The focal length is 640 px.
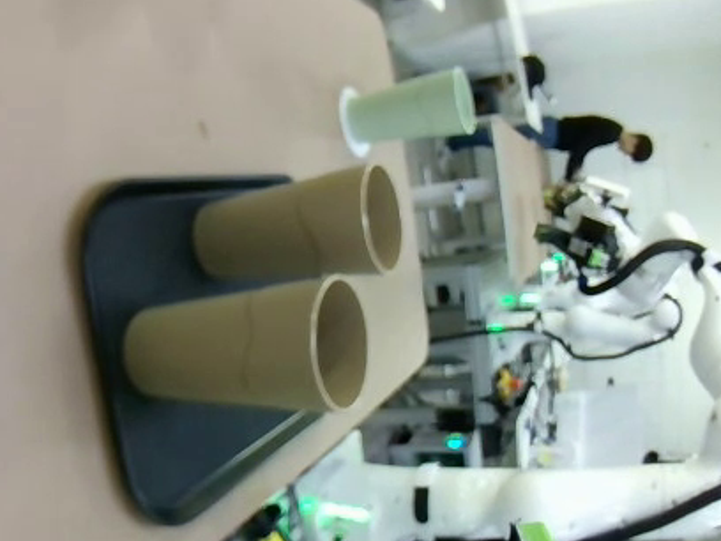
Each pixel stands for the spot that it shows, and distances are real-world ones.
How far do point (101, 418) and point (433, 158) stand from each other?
11.913 ft

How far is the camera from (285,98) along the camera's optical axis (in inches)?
27.70

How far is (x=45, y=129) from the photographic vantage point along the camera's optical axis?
0.38 metres

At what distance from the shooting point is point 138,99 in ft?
1.55

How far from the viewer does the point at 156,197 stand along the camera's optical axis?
485 millimetres

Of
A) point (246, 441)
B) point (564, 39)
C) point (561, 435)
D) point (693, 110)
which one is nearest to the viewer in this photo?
point (246, 441)

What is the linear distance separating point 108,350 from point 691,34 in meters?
4.59

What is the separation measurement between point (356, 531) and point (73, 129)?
0.75 m

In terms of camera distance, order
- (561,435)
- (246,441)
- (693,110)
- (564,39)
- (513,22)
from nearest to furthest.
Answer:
1. (246,441)
2. (561,435)
3. (513,22)
4. (564,39)
5. (693,110)

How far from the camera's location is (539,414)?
8.473 feet

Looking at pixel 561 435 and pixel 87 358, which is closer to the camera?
pixel 87 358

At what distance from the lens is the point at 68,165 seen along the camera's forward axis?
1.319ft

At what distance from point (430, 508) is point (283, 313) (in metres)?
0.63

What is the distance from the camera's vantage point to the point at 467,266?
2375mm

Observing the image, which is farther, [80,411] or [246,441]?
[246,441]

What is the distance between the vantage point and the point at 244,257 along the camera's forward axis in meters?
0.50

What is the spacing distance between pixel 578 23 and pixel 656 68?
3.701 ft

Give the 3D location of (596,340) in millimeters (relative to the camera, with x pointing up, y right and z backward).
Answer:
(-239, 856, -2222)

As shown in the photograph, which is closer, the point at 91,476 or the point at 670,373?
the point at 91,476

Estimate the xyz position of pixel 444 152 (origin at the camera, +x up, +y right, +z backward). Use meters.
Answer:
(0.717, 0.518, -3.884)

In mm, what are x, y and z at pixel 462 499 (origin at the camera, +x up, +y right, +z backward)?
(-333, 155, -902)

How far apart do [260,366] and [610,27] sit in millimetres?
4123

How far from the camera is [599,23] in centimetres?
369.8
